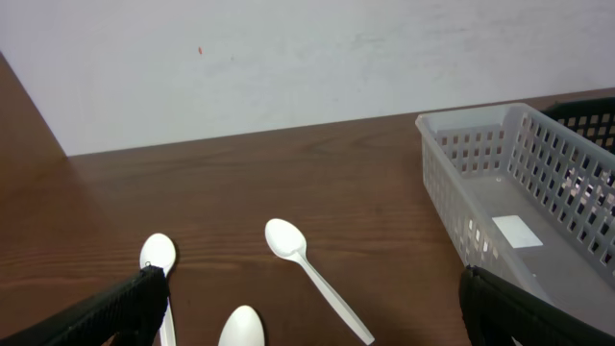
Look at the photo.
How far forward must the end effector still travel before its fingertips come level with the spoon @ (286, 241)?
194mm.
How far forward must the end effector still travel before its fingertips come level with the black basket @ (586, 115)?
270mm.
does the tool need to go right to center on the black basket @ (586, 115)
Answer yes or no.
Yes.
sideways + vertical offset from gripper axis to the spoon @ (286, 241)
24mm to the left and 138mm down.
